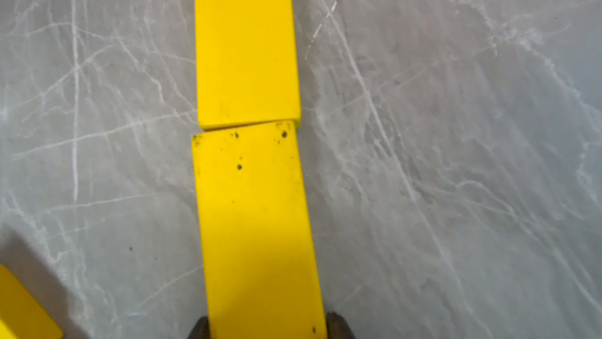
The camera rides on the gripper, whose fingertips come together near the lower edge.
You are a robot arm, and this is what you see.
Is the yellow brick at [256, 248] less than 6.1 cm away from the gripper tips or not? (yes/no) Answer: Yes.
